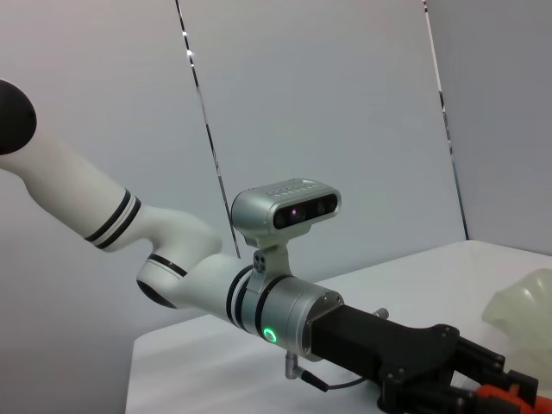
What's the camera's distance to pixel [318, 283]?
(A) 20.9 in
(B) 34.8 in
B
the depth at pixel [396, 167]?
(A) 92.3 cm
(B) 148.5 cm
A
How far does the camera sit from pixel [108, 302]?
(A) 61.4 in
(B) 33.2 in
B
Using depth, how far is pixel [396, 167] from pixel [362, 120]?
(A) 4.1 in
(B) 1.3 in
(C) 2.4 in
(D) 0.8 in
A
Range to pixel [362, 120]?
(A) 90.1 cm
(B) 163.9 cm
A
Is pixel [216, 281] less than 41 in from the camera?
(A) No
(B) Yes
B
